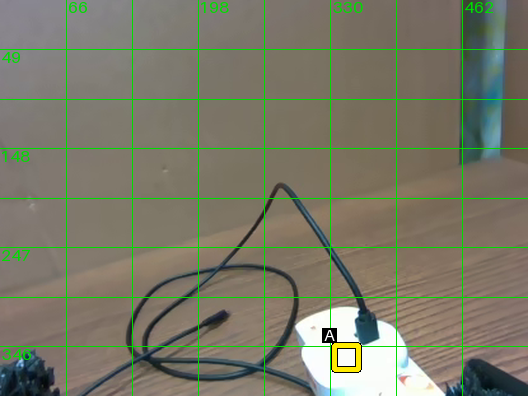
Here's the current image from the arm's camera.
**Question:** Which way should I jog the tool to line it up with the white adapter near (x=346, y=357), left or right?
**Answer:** Right

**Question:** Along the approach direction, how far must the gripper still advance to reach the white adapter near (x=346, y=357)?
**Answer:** Around 14 cm

